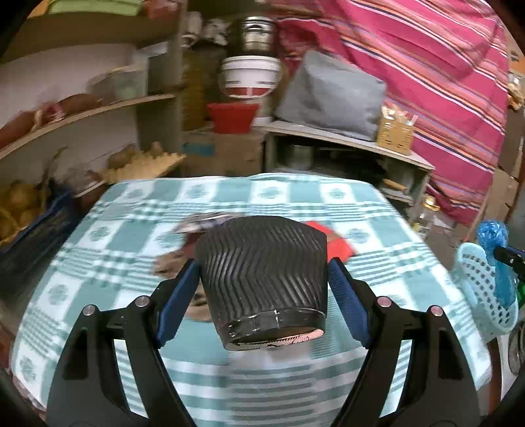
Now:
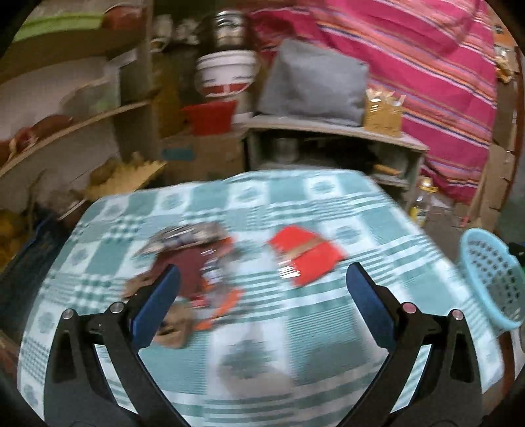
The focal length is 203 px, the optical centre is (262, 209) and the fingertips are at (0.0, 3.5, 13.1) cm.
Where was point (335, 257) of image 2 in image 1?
[347, 253]
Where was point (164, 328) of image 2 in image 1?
[198, 300]
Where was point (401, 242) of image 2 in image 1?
[404, 246]
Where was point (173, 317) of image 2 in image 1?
[204, 292]
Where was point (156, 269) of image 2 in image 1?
[188, 249]
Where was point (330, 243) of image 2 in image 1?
[343, 241]
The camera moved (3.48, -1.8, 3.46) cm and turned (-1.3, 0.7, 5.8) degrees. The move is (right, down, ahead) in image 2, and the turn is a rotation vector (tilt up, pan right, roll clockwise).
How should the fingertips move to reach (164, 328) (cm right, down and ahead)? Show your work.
Match in image 1: (198, 300)
Lens distortion: too large to triangulate
Depth ≈ 15.6 cm
Right of the camera ≈ -9.5 cm
Down from the camera ≈ 11.6 cm
Offset = (right, down, depth) - fingertips = (-9.5, 11.6, 15.6) - (0.0, 3.5, 13.1) = (-9.5, 8.1, 2.5) cm
Would the fingertips close on that exact spot? no
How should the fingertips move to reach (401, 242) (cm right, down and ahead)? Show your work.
Match in image 1: (404, 246)
Lens distortion: too large to triangulate
Depth ≈ 27.2 cm
Right of the camera ≈ 22.7 cm
Down from the camera ≈ 5.5 cm
Offset = (right, down, depth) - fingertips = (22.7, 5.5, 27.2) - (0.0, 3.5, 13.1) = (22.7, 2.0, 14.1) cm
Would the fingertips close on that exact spot? no
